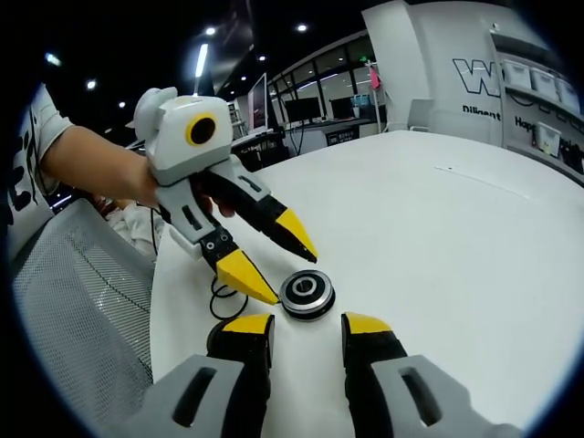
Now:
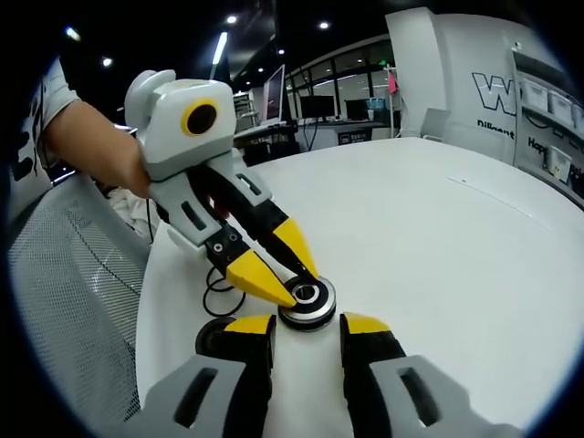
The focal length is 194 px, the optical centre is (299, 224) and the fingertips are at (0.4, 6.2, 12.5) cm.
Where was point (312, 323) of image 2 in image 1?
[311, 313]
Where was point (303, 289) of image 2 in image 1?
[302, 283]
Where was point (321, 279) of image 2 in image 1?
[318, 273]
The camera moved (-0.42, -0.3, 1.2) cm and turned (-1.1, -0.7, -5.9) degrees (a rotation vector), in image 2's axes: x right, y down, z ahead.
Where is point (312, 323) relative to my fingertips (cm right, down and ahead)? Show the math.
Same point in image 1: (311, 313)
Lens distortion: too large to triangulate
Depth by eye ≈ 11.7 cm
Right of the camera ≈ 0.8 cm
Down from the camera ≈ 6.6 cm
Offset = (right, down, depth) − fingertips = (0.8, 6.6, 11.7) − (0.4, 6.2, 12.5) = (0.4, 0.4, -0.8) cm
Between the fingers? yes
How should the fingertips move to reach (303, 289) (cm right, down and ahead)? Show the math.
Same point in image 1: (302, 283)
Lens distortion: small
Corrected for the turn = (302, 283) rotated by (1.1, 0.7, 5.9) degrees = (298, 279)
Disparity in y = 279 − 289 = -10 px
Pixels from centre = 279 − 224 = 55 px
Depth = (focal length × move down − pixels from centre × move ahead) / disparity = (194 × (-0.3) − 55 × 1.2) / (-10) = (-58.2 − 66) / (-10) = -124.2 / (-10) = 12.4 cm
Right of the camera ≈ 0.2 cm
Down from the camera ≈ 4.3 cm
Offset = (right, down, depth) − fingertips = (0.2, 4.3, 12.4) − (0.4, 6.2, 12.5) = (-0.2, -1.9, -0.1) cm
Between the fingers? no
